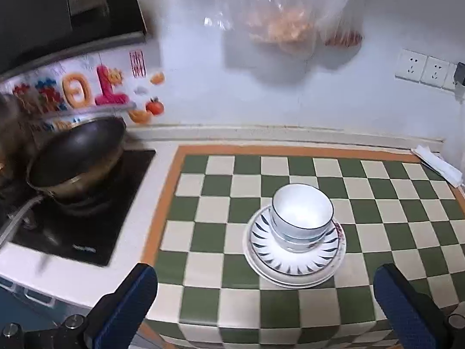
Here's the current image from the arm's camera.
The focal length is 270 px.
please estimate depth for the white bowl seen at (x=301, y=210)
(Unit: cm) The white bowl seen at (x=301, y=210) sits about 47.9 cm away.
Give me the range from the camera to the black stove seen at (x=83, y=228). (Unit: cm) Maybe 54.4 cm.
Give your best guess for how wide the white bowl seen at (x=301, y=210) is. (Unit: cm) 11.1 cm
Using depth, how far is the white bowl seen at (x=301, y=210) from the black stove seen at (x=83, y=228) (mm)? Somewhere around 526 mm.
